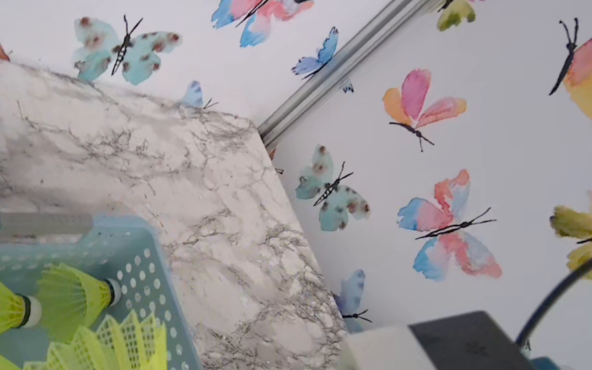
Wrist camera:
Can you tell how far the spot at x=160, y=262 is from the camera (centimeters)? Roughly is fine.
39
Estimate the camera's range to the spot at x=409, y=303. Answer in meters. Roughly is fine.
0.77
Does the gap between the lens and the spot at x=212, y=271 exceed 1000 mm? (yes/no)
no
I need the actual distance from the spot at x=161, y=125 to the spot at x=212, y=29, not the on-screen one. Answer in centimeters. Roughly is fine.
14
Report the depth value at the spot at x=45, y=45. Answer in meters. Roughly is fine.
0.50
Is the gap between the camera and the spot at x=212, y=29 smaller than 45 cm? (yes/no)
no
